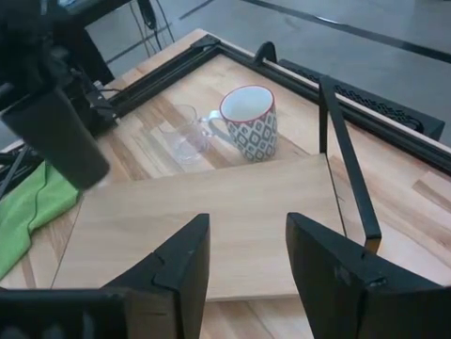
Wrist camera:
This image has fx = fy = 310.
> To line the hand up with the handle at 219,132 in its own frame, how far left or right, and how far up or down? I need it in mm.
11 mm left, 65 mm down
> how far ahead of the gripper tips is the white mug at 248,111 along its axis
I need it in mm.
371 mm
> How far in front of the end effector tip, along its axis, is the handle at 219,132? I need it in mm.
417 mm
